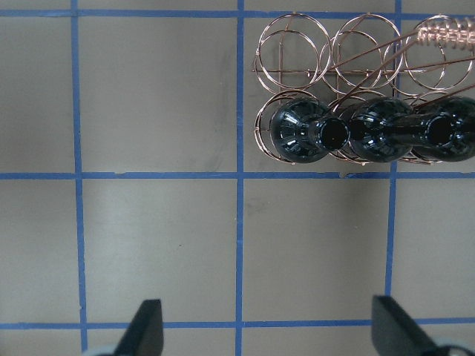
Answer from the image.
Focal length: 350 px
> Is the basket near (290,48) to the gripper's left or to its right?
right
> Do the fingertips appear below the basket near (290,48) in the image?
yes
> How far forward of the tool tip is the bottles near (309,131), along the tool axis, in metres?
about 0.163 metres
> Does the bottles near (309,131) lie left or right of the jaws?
right
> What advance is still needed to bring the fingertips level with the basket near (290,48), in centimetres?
about 38.2 centimetres
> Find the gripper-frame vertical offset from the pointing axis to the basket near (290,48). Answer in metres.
up by 0.211 metres
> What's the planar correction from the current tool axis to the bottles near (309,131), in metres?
right by 0.051 metres and up by 0.082 metres
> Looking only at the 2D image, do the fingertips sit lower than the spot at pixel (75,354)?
no
